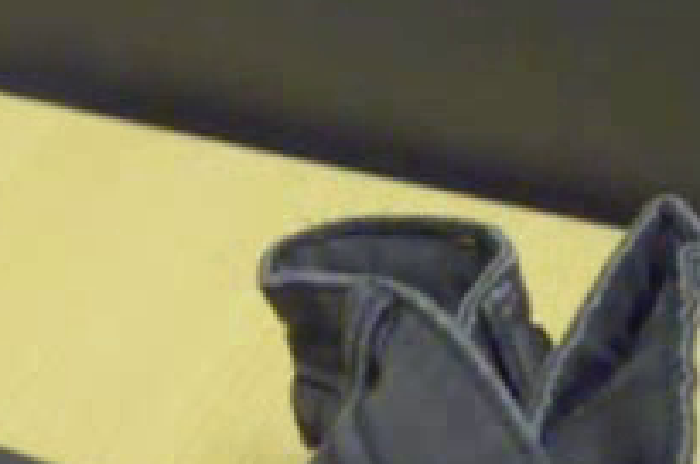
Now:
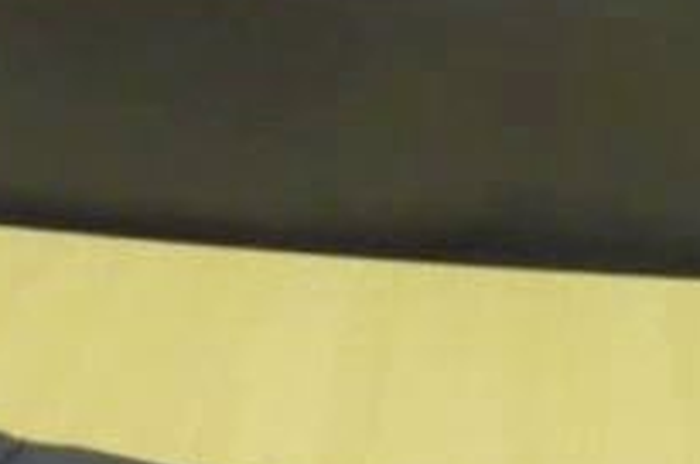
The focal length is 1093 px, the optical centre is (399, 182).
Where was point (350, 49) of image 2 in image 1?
out of view
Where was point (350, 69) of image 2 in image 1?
out of view
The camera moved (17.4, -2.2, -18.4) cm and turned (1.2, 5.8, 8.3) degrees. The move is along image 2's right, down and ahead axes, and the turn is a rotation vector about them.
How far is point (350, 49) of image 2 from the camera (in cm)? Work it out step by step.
Match in image 1: out of view, so can't triangulate
Estimated depth ≈ 58.7 cm
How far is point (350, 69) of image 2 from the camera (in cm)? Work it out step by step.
Match in image 1: out of view, so can't triangulate
Estimated depth ≈ 59.5 cm
